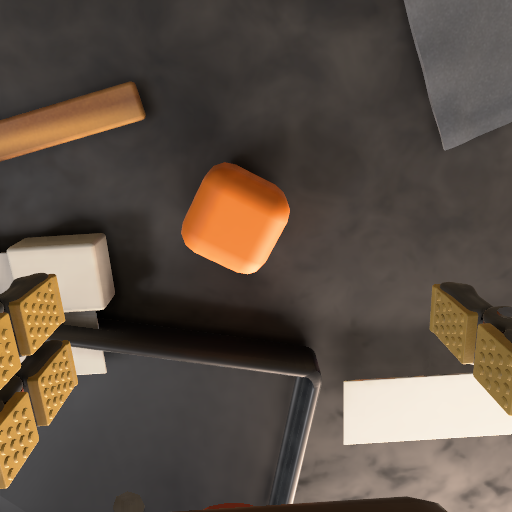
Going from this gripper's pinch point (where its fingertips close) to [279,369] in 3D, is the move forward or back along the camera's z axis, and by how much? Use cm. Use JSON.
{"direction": "forward", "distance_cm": 15.9}

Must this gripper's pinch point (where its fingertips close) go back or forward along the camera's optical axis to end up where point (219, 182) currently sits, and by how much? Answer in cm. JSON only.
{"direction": "forward", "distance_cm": 10.5}

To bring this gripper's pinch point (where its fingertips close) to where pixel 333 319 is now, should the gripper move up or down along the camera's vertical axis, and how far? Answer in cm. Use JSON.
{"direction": "down", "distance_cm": 2.8}

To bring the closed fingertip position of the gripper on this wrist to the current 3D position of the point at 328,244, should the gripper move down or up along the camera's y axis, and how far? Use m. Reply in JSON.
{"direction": "up", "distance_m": 0.031}

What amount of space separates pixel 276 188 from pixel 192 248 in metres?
0.067

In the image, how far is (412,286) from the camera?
0.352m

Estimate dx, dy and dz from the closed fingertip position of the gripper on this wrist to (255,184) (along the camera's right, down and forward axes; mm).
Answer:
(2, -66, 112)

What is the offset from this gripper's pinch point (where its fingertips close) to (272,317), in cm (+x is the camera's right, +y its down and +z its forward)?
(1.5, 2.6, 19.1)

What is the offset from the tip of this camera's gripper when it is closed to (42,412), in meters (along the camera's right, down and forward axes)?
(-0.066, 0.028, -0.021)

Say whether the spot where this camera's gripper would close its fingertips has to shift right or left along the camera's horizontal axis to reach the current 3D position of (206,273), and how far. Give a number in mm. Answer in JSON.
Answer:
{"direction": "left", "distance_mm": 35}

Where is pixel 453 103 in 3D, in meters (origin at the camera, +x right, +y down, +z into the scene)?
(0.133, -0.102, 0.306)

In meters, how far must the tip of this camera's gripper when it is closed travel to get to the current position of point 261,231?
0.119

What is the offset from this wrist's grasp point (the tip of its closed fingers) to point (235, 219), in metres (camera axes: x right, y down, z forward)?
(-0.010, -0.045, 0.110)

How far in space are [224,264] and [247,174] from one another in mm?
59

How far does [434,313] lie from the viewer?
0.164 meters

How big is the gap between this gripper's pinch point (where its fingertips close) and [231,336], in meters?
0.194

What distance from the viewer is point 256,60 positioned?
0.987 ft

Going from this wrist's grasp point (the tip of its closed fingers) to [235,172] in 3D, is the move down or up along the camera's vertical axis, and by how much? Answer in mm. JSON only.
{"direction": "up", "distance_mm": 74}

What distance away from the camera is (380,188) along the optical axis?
0.328 metres

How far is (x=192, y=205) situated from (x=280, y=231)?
58 mm
